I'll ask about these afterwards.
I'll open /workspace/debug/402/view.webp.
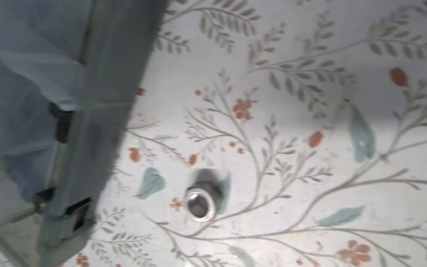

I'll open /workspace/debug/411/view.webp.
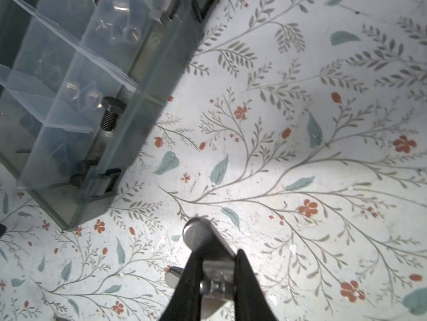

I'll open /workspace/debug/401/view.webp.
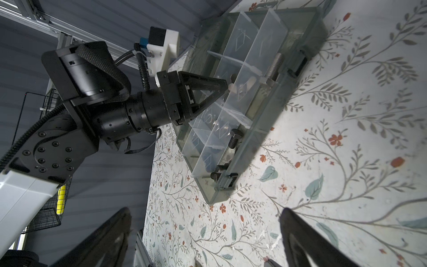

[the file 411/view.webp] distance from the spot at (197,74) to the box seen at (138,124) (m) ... 0.079
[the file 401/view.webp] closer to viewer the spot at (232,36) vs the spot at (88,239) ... spot at (88,239)
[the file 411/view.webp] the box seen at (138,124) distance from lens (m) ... 0.177
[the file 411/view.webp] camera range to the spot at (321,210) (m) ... 0.162
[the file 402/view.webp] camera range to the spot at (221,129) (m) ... 0.171
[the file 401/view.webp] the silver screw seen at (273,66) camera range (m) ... 0.233
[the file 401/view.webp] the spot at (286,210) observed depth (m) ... 0.091
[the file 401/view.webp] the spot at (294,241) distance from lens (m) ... 0.083
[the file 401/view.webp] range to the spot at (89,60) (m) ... 0.174
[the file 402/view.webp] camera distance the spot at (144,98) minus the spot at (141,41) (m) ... 0.029
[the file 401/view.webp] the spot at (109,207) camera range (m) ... 0.636
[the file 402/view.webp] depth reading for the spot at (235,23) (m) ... 0.157
